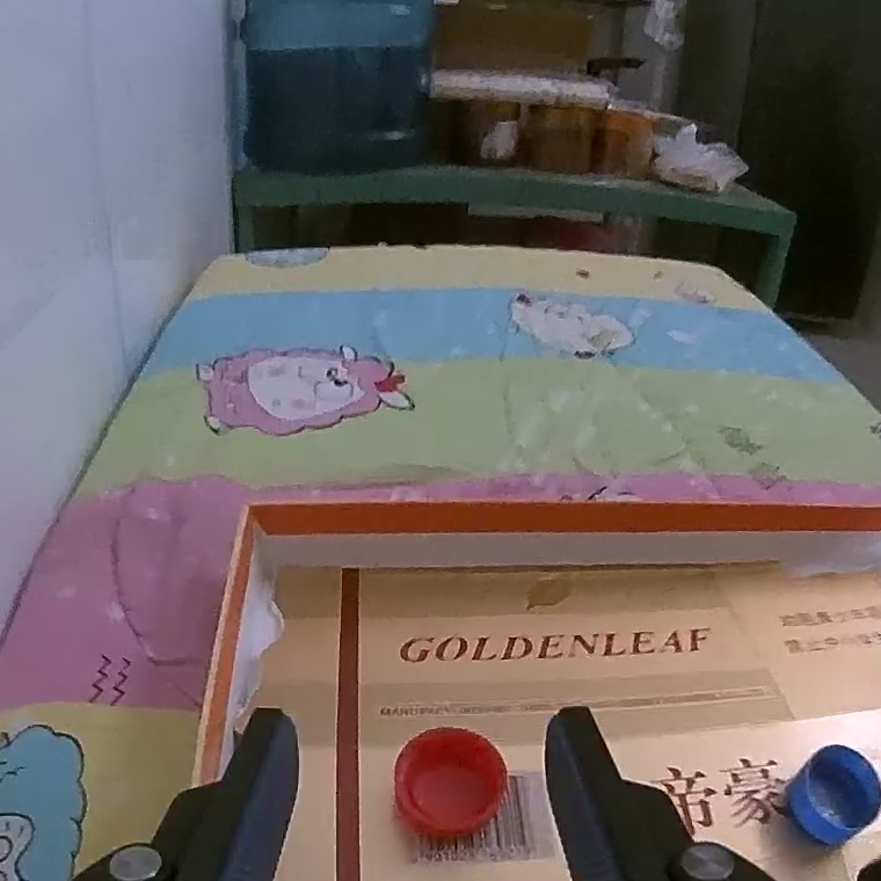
Which direction, right or left, must x grow across the image so that the blue bottle cap seen at (835, 793) gets a larger x than the red bottle cap seen at (449, 781)?

Right

Suppose a light puff of air blows the blue bottle cap seen at (835, 793) slightly toward the camera's right. Do the blue bottle cap seen at (835, 793) and the red bottle cap seen at (449, 781) end up further apart or closer together?

Further apart

